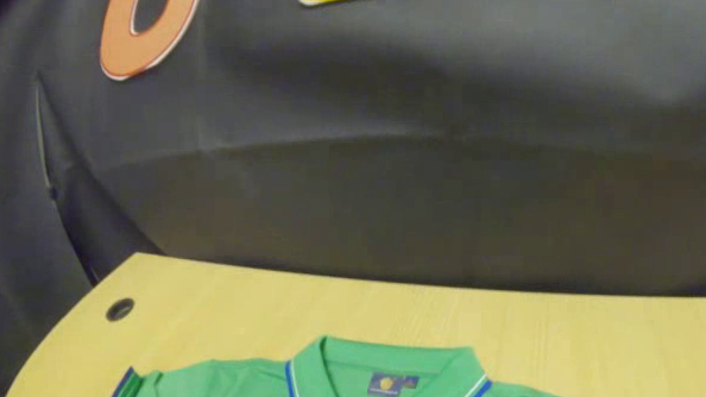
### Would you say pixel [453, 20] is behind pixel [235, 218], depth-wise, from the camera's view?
no

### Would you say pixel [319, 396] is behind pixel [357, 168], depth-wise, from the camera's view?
no

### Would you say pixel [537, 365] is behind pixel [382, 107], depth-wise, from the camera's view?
no

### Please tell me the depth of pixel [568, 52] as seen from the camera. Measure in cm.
25.7 centimeters

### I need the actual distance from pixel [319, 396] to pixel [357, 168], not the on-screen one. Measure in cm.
24.6 centimeters

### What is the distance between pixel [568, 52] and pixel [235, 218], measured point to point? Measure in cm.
43.5 centimeters

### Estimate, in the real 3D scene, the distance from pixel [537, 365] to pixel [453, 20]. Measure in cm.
35.0 centimeters

